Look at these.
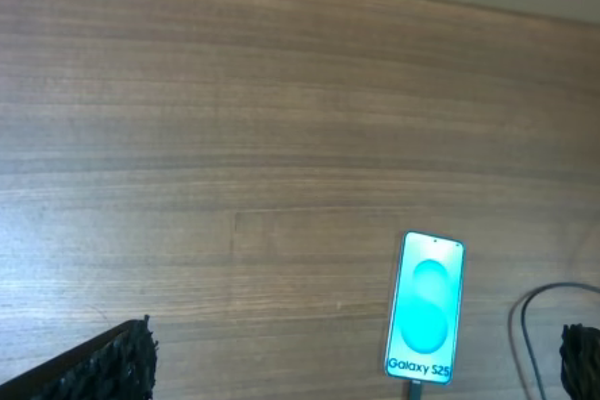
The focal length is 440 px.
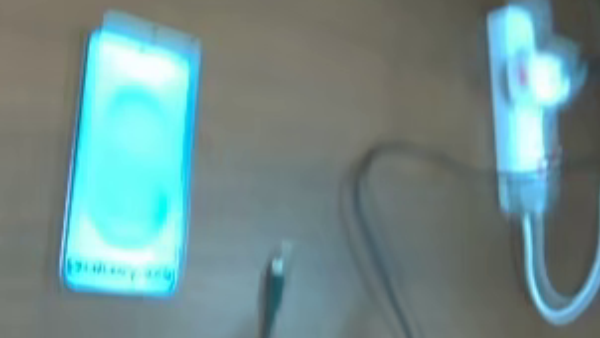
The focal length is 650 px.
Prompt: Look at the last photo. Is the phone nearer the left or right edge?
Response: Left.

